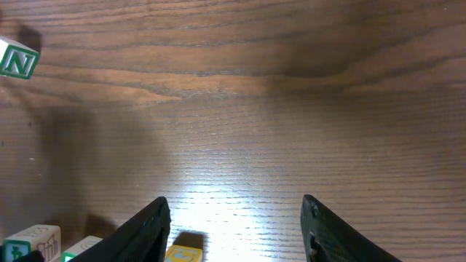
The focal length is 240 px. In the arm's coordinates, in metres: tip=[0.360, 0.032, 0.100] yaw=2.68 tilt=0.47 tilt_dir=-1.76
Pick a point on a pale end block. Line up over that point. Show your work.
Pale end block: pixel (20, 57)
Going straight down, the gripper lands at: (249, 173)
Offset right in the image: about -0.212 m
Offset up in the image: about 0.105 m
Image right, in the arm's axes = (cos(yaw), sin(yaw)) = (cos(2.68), sin(2.68)) = (-0.895, 0.445)
Image up, in the arm's axes = (-sin(yaw), cos(yaw)) = (-0.445, -0.895)
Move = offset right * image right + offset up * image up = -0.212 * (-0.895, 0.445) + 0.105 * (-0.445, -0.895) = (0.143, -0.188) m
Target = tip + move = (0.360, 0.032) + (0.143, -0.188) = (0.503, -0.156) m
Length of the move = sqrt(0.143^2 + (-0.188)^2) = 0.236 m
Lined up before moving (within 0.02 m)? 0.236 >= 0.02, so no
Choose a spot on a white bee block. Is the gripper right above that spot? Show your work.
White bee block: pixel (39, 239)
Going straight down, the gripper lands at: (249, 173)
Offset right in the image: about -0.188 m
Offset up in the image: about -0.061 m
Image right, in the arm's axes = (cos(yaw), sin(yaw)) = (cos(2.68), sin(2.68)) = (-0.895, 0.445)
Image up, in the arm's axes = (-sin(yaw), cos(yaw)) = (-0.445, -0.895)
Move = offset right * image right + offset up * image up = -0.188 * (-0.895, 0.445) + (-0.061) * (-0.445, -0.895) = (0.195, -0.029) m
Target = tip + move = (0.360, 0.032) + (0.195, -0.029) = (0.555, 0.003) m
Length of the move = sqrt(0.195^2 + (-0.029)^2) = 0.197 m
Lined up (within 0.02 m)? 0.197 >= 0.02, so no
